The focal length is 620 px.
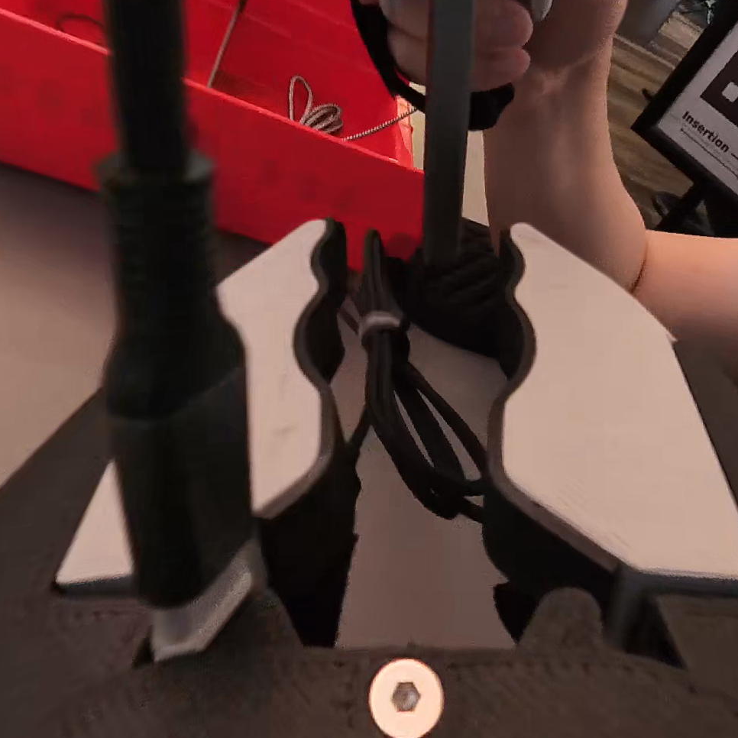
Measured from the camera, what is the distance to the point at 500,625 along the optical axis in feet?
1.081

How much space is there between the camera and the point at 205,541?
0.069m

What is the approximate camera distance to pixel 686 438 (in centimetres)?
7.6

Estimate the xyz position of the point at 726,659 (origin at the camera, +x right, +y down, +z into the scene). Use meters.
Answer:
(0.033, 0.026, 0.058)

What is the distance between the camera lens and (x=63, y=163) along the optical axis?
1.156 ft

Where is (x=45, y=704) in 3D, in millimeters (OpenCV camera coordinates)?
(-27, 28, 62)

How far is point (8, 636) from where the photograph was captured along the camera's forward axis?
6.6 cm

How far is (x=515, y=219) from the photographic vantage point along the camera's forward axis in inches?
12.94

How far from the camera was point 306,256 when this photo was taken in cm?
11.3

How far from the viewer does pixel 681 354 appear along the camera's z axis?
8.7cm

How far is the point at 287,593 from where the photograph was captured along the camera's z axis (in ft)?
0.964
